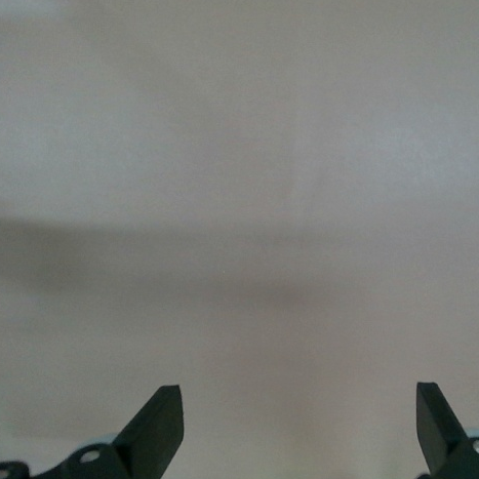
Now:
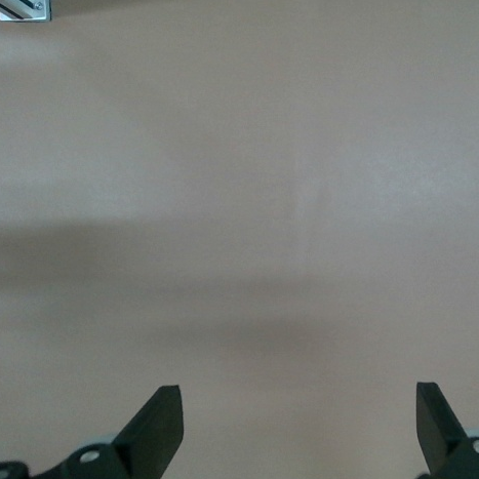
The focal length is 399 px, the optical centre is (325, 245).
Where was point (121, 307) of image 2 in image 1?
[113, 274]
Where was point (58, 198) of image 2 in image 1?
[52, 160]
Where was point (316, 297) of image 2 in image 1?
[307, 280]
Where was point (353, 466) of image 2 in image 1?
[332, 443]
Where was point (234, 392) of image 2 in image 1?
[221, 365]
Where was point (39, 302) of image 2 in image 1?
[32, 263]
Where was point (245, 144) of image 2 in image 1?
[245, 118]
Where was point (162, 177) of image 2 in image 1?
[159, 147]
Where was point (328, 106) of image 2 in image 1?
[334, 85]
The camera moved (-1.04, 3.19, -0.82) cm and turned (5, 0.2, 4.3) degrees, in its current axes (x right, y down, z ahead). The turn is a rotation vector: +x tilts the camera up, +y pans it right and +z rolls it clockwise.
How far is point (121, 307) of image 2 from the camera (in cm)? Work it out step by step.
In image 1: (113, 274)
Lens distortion: small
Without the rotation = (113, 274) rotated by (-5, -0.2, -4.3) degrees = (113, 326)
Shift in y = 326 - 307 = 19 px
Pixels from centre = 326 - 245 = 81 px
Depth = (focal length × move down - pixels from centre × move ahead) / shift = (399 × 3.19 - 81 × (-0.82)) / 19 = (1272.81 - (-66.42)) / 19 = 1339.23 / 19 = 70.5 cm
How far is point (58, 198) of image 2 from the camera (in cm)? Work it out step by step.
In image 1: (52, 160)
Lens distortion: small
Without the rotation = (52, 160) rotated by (-5, -0.2, -4.3) degrees = (49, 216)
Shift in y = 216 - 198 = 18 px
Pixels from centre = 216 - 245 = -29 px
Depth = (focal length × move down - pixels from centre × move ahead) / shift = (399 × 3.19 - (-29) × (-0.82)) / 18 = (1272.81 - 23.78) / 18 = 1249.03 / 18 = 69.4 cm
